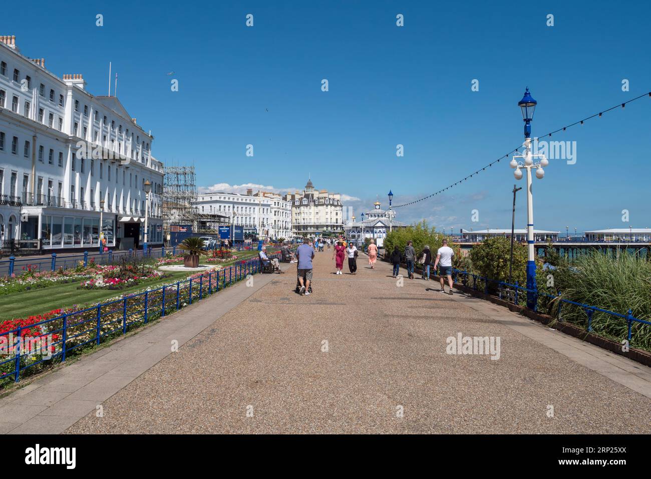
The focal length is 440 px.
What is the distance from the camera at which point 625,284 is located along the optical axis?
28.8ft

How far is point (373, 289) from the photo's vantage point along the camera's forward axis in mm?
17203

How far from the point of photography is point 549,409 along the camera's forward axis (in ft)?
17.1

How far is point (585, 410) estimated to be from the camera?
5203 mm

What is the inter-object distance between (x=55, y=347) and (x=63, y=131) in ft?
155

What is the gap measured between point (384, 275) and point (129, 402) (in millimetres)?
19336

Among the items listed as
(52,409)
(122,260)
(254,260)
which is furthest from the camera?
(254,260)

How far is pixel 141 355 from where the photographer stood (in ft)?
24.2

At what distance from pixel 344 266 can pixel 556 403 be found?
26.0m

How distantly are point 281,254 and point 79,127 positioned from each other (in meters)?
31.1

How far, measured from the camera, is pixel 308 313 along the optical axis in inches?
460

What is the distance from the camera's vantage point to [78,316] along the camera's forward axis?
32.6 ft

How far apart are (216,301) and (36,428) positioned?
920 cm

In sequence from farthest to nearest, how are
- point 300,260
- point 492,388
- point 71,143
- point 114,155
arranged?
point 114,155 → point 71,143 → point 300,260 → point 492,388

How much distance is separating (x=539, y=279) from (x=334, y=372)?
334 inches

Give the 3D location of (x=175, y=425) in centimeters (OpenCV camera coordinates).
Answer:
(-156, 193, 461)

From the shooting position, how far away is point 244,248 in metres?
56.5

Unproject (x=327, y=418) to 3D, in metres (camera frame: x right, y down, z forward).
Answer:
(0.02, 1.95, 4.84)

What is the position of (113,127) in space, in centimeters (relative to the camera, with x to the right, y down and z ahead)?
(-2772, -1469, 5800)

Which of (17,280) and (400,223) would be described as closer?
(17,280)

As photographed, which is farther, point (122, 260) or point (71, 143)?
point (71, 143)

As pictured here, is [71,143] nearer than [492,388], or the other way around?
[492,388]

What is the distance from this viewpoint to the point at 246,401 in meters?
5.34
